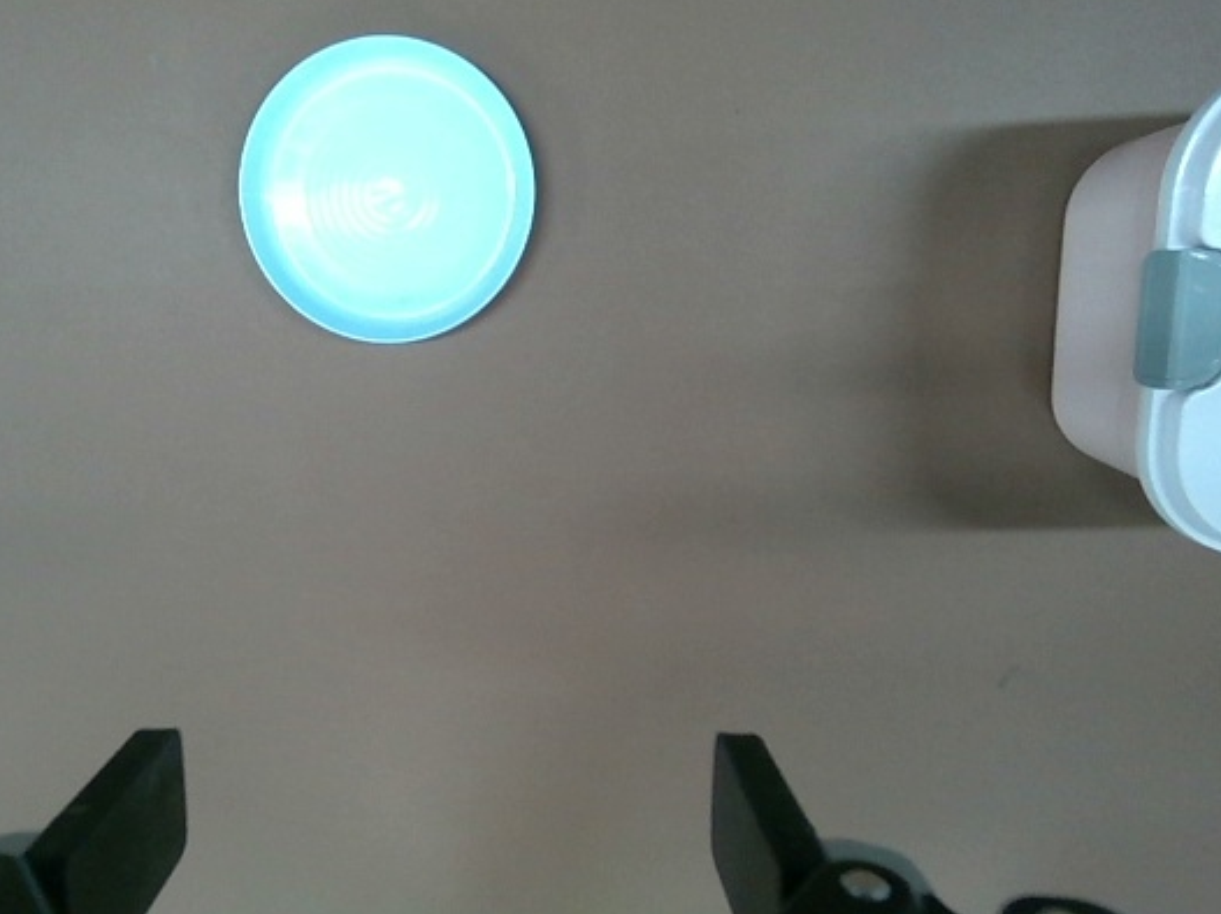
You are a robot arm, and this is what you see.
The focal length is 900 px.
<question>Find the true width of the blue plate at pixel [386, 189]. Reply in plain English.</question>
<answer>Just about 18.5cm.</answer>
